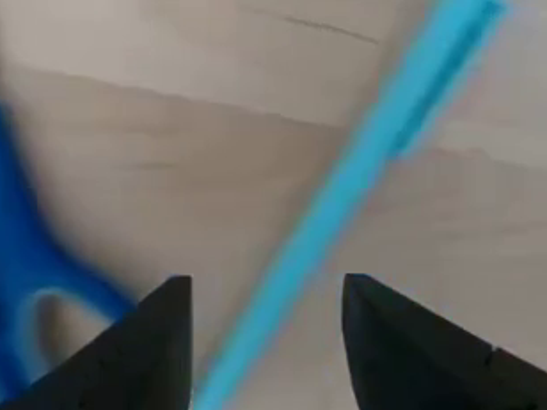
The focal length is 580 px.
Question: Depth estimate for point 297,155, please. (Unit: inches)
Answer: Roughly 5.4 inches.

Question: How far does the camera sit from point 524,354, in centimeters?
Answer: The camera is 15.5 centimeters from point 524,354.

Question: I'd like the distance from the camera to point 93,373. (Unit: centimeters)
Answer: The camera is 6.5 centimeters from point 93,373.

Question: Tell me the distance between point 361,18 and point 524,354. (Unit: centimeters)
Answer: Somewhere around 9.5 centimeters.

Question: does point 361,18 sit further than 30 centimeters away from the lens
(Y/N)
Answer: N.

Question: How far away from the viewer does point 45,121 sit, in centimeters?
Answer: 13.2 centimeters.

